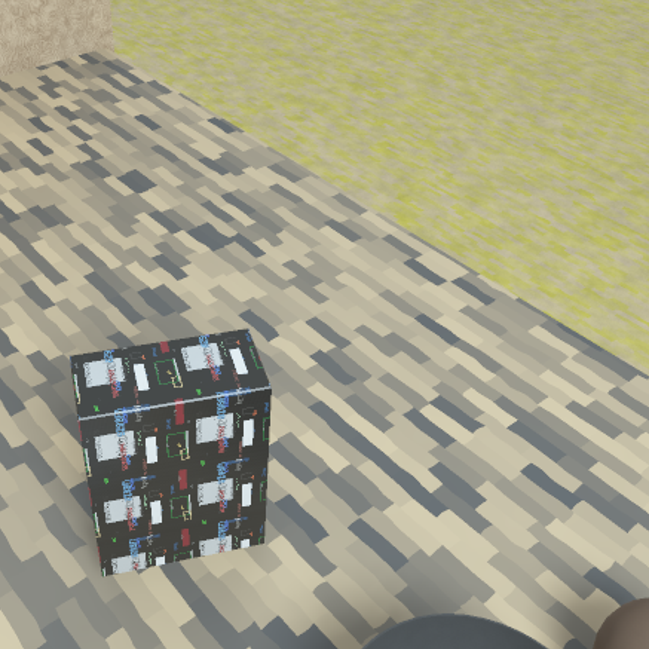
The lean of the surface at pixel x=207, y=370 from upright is 90°.
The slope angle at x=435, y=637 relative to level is 77°.
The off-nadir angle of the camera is 50°.
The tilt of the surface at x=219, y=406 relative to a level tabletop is 90°.
